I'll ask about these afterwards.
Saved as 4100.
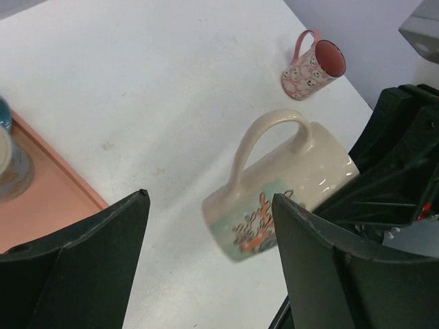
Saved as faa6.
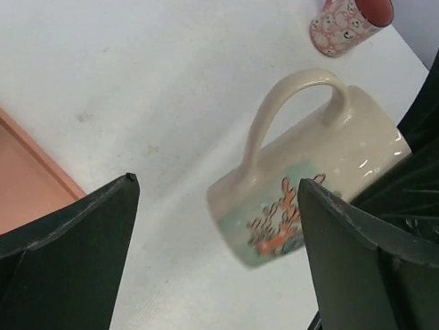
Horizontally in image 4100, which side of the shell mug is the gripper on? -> left
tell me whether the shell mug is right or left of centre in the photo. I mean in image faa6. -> right
